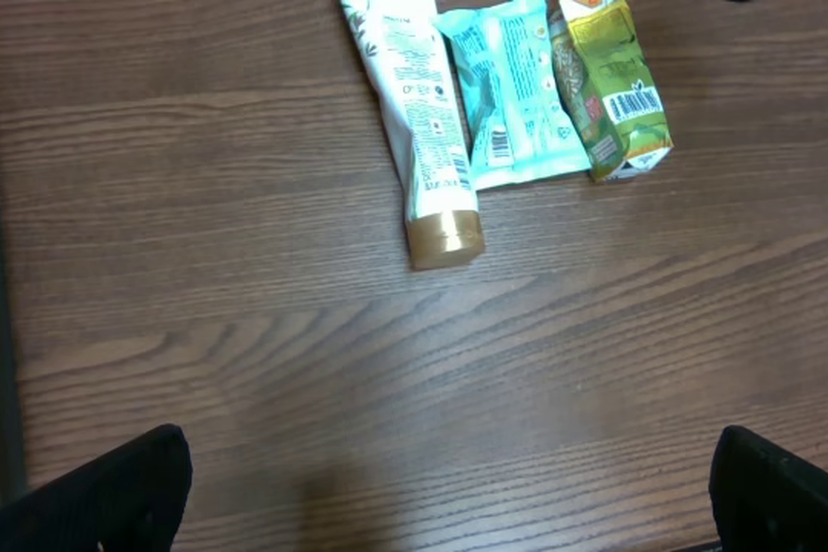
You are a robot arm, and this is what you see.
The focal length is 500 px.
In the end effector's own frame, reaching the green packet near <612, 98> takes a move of 4.3 in to the right, 1.4 in up and 10.4 in forward.
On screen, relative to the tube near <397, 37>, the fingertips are lower.
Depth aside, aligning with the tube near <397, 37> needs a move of 1.2 in to the left and 2.8 in up.
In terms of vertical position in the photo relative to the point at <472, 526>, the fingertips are further up.
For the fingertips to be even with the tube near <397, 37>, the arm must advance 11.6 in.
